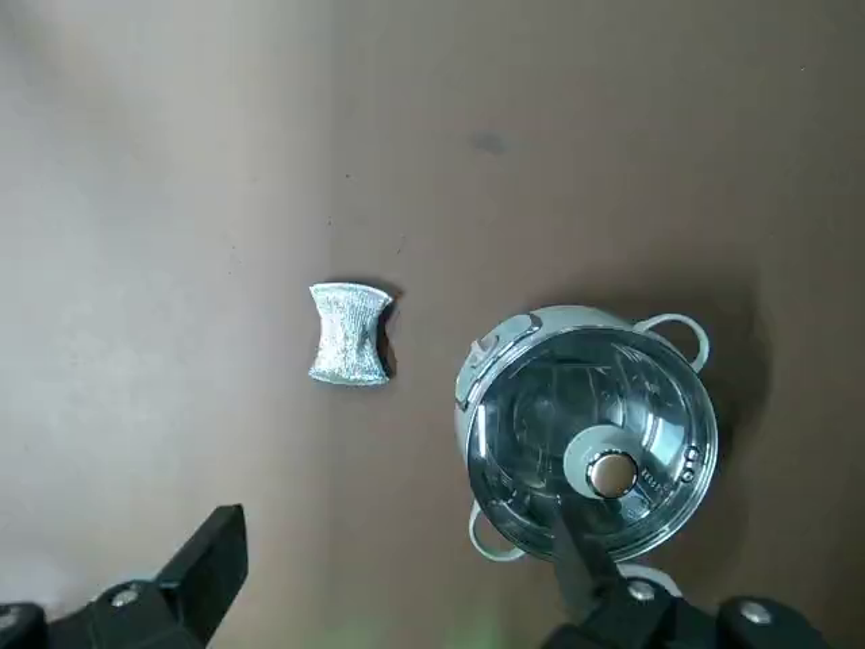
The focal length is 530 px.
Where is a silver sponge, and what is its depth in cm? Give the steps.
Pixel: (350, 334)
Endpoints: (345, 385), (352, 284)
Apparent size = √((352 - 345)² + (385 - 284)²) = 101 px
Real size ≈ 11.9 cm
Distance from the camera = focal length × real size / apparent size = 530 × 11.9 / 101 = 62.4 cm
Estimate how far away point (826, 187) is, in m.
0.59
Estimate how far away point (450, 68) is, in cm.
57.0
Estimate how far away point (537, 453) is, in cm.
60.5
